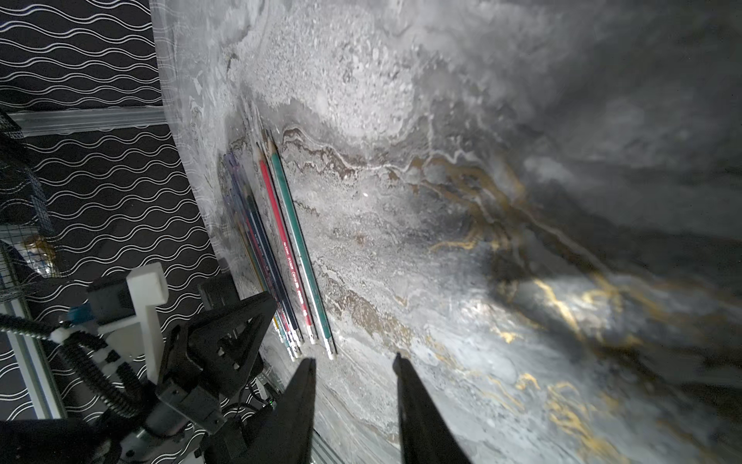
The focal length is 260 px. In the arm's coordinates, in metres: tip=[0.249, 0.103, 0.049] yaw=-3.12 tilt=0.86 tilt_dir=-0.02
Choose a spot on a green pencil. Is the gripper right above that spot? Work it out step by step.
Green pencil: pixel (302, 255)
Going straight down, the gripper lands at: (434, 315)
Gap right in the picture: about -0.121 m
Gap up in the picture: about -0.022 m (measured parallel to the ground, though from here the point appears above the landing spot)
Picture right, in the arm's axes = (cos(yaw), sin(yaw)) = (cos(-3.12), sin(-3.12)) = (-1.000, -0.022)
Picture up, in the arm's axes = (-sin(yaw), cos(yaw)) = (0.022, -1.000)
Move = gap right * picture right + gap up * picture up = -0.121 * (-1.000, -0.022) + (-0.022) * (0.022, -1.000) = (0.121, 0.025) m
Goal = tip + move = (0.249, 0.103) + (0.121, 0.025) = (0.370, 0.128) m
Distance to move = sqrt(0.121^2 + 0.025^2) = 0.124 m
Lined up (within 0.02 m)? 0.124 >= 0.02, so no
